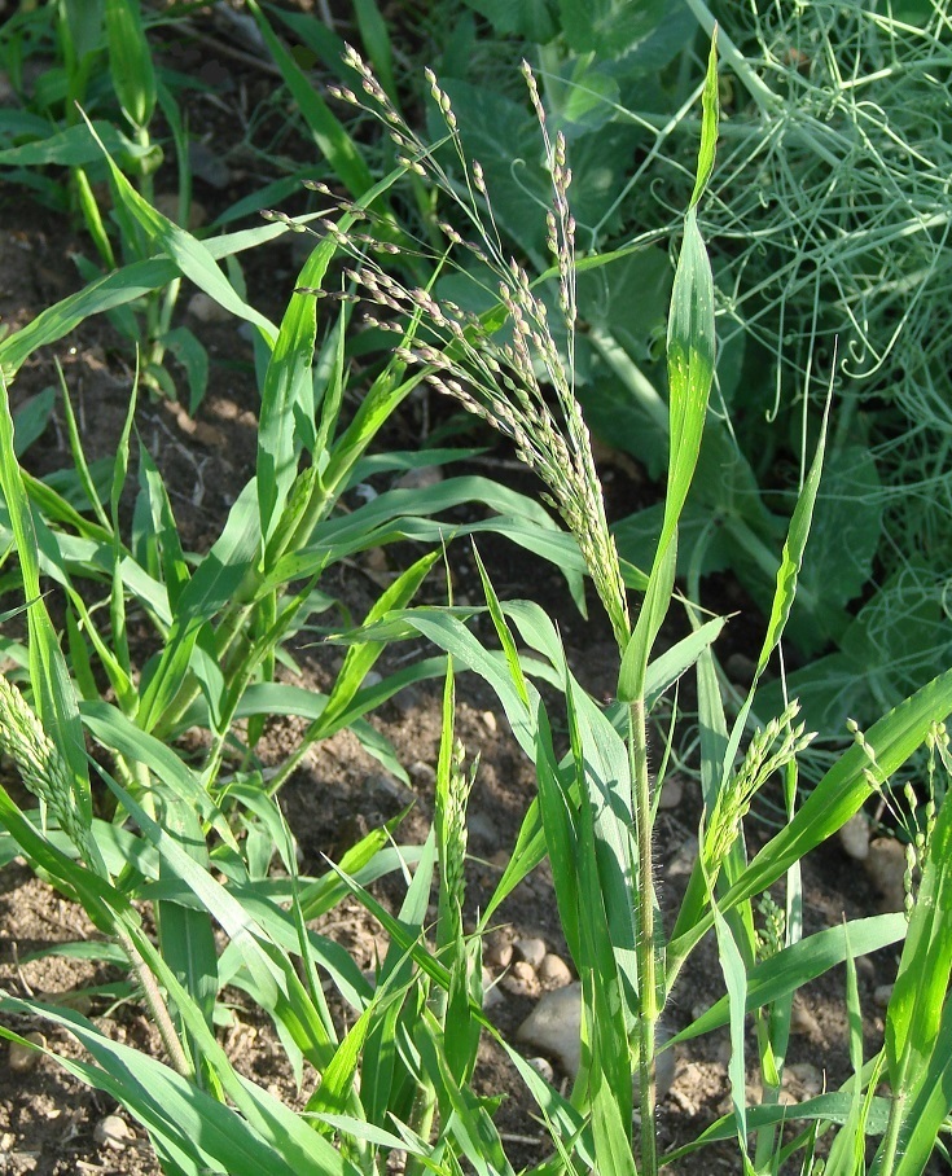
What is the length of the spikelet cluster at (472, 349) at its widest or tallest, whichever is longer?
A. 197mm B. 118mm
A
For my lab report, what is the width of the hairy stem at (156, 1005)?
6mm
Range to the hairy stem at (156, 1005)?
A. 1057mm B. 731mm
B
